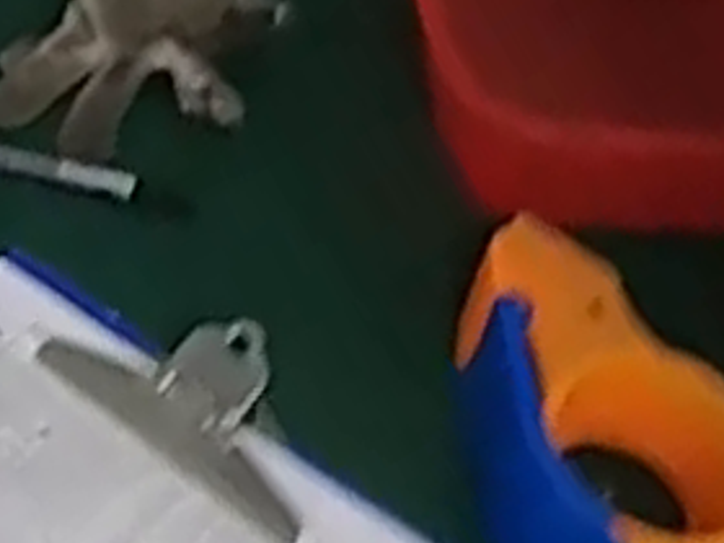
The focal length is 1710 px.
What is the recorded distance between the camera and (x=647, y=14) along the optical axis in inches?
30.96

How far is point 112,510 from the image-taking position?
590 mm

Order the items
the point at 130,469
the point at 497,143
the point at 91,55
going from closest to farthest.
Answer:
1. the point at 130,469
2. the point at 497,143
3. the point at 91,55

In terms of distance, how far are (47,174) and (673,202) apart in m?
0.253

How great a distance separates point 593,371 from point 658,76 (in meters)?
0.223

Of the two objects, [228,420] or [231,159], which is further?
[231,159]

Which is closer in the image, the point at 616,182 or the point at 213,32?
the point at 616,182

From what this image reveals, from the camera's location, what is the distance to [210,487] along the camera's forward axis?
1.990 ft

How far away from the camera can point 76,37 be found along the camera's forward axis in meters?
0.751

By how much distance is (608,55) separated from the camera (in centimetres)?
78.3

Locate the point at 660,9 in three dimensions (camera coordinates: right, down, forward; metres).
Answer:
(0.132, -0.117, 0.786)

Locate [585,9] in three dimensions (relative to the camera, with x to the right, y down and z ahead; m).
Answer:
(0.099, -0.117, 0.779)

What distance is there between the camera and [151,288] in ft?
2.364

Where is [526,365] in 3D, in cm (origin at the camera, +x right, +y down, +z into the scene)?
(5.6, 3.3, 60.5)

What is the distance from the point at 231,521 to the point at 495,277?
0.434 feet

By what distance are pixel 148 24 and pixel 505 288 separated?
228 millimetres

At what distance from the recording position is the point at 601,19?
0.781 metres

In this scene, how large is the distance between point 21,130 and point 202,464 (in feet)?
0.636

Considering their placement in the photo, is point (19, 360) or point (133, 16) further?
point (133, 16)

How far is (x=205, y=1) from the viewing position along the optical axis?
0.763m

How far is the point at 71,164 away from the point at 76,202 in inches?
0.72

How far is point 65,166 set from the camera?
70.8 centimetres

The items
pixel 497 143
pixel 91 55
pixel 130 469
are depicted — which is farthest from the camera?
pixel 91 55
